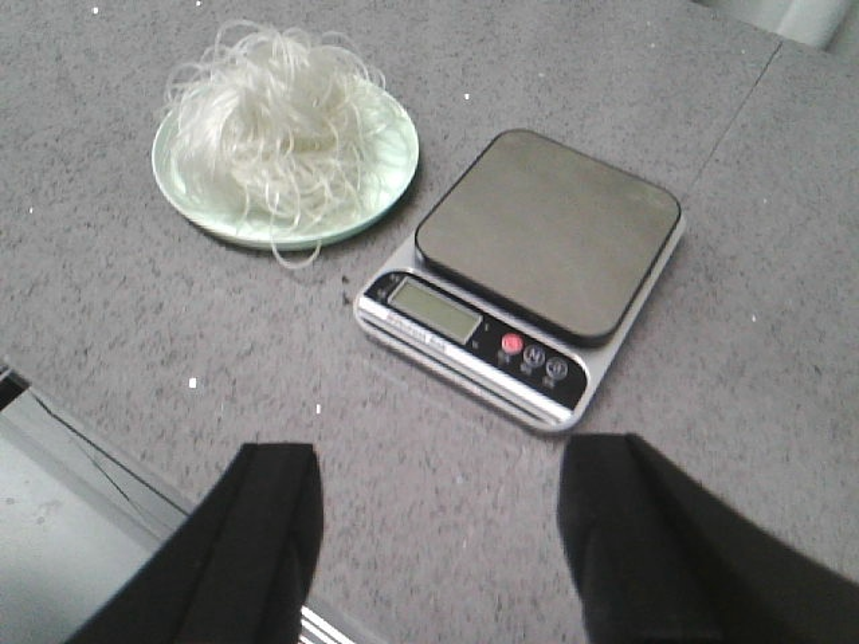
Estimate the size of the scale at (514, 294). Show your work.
Actual size ≈ 13.9 cm
Edge pixels: (431, 213), (629, 327)
Size in pixels = √((629 - 431)² + (327 - 213)²) = 228 px
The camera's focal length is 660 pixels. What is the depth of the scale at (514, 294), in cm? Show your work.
Depth = focal length · actual size / size in pixels = 660 · 13.9 / 228 = 40.2 cm
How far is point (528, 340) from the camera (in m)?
0.384
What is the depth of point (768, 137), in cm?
54.4
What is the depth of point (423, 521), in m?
0.341
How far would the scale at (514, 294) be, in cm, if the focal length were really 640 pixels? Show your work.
Depth = focal length · actual size / size in pixels = 640 · 13.9 / 228 = 39.0 cm
